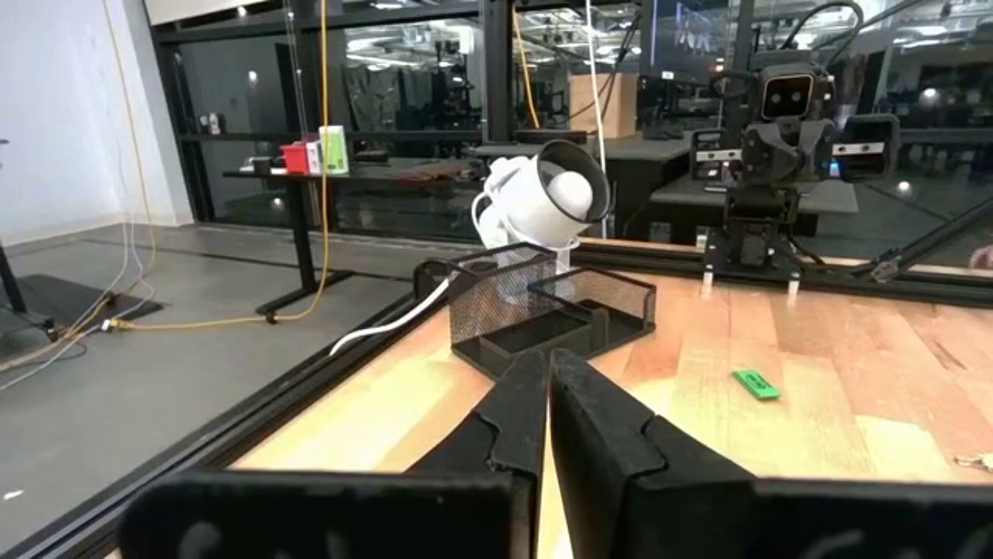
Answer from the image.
**How far must the jaws travel forward to reach the level of the black organizer at 525,309?**
41.3 centimeters

